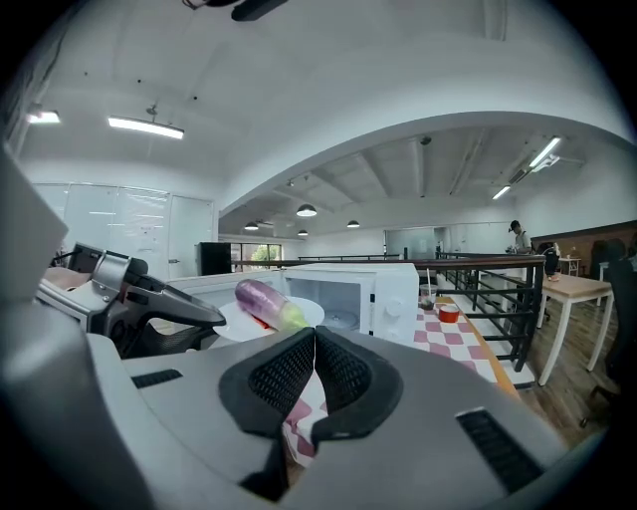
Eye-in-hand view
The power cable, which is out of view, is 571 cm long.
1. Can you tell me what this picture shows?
A wide-angle view over a gripper's dark jaws shows an open white appliance, a purple and green object on a white plate, and a checkered cloth in a large white room.
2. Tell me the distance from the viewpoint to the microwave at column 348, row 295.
Its depth is about 67 cm.
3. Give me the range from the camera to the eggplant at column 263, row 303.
Close to 19 cm.
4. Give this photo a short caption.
Robot gripper in a bright, open room
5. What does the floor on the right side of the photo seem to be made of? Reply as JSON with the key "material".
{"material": "wood"}
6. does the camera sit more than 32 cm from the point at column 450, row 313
yes
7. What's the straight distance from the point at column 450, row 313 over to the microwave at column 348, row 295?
~45 cm
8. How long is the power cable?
571 cm
